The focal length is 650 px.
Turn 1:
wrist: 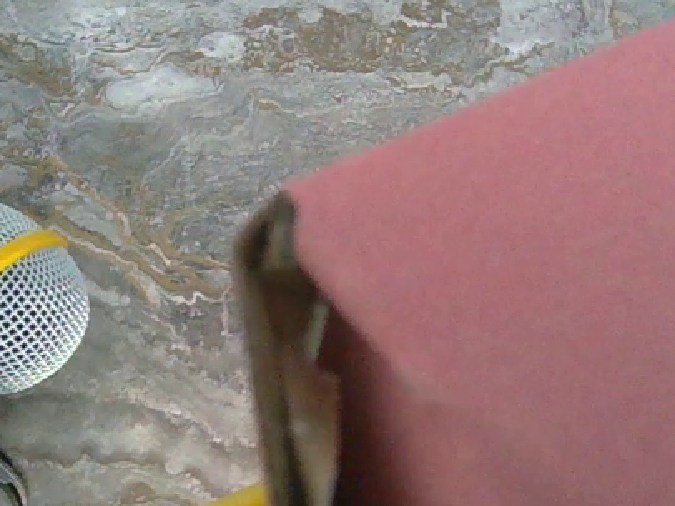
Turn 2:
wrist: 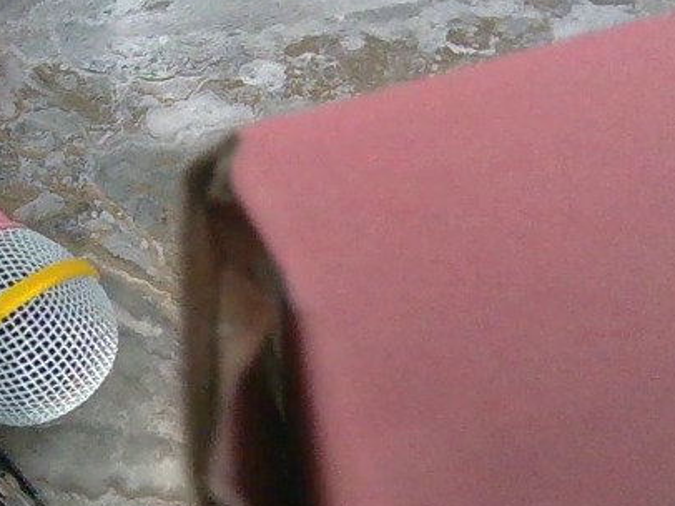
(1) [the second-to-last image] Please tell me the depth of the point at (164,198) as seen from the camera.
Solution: 0.234 m
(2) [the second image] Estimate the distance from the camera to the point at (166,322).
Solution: 0.222 m
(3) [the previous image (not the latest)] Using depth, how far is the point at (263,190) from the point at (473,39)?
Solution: 0.120 m
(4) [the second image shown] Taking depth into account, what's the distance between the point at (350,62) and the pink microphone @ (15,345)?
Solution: 0.161 m
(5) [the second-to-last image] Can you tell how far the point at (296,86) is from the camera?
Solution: 0.257 m
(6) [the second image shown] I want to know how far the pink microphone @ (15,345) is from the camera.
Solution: 0.164 m
